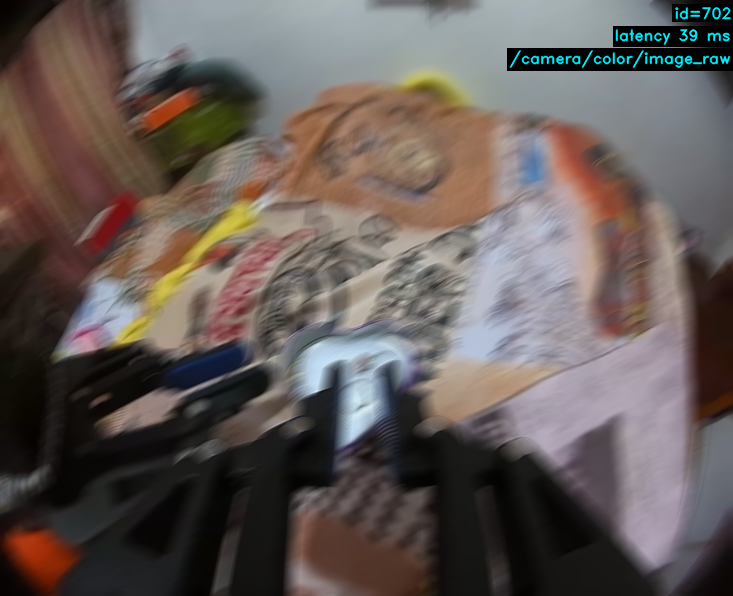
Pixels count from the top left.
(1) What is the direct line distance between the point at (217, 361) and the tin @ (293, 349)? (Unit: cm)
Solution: 8.6 centimeters
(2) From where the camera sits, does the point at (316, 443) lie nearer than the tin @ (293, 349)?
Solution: yep
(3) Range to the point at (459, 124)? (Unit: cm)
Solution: 46.9 centimeters
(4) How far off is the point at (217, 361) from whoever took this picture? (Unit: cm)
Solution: 14.1 centimeters
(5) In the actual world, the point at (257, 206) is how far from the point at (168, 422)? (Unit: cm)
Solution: 54.0 centimeters
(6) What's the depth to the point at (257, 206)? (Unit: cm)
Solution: 55.2 centimeters
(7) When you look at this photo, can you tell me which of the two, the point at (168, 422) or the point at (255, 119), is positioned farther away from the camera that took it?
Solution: the point at (255, 119)
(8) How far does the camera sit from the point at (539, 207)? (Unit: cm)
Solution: 28.6 centimeters
